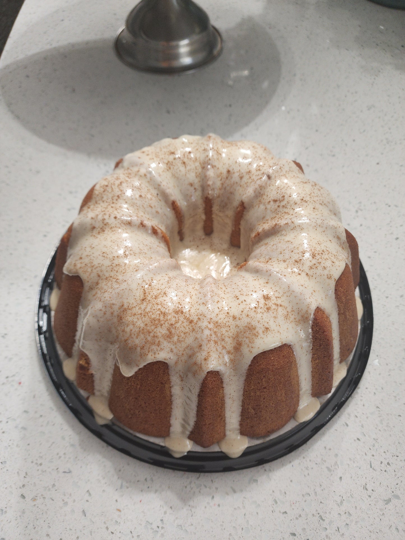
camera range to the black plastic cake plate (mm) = 590
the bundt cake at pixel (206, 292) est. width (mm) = 260
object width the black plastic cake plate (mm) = 245
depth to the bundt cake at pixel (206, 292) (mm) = 568
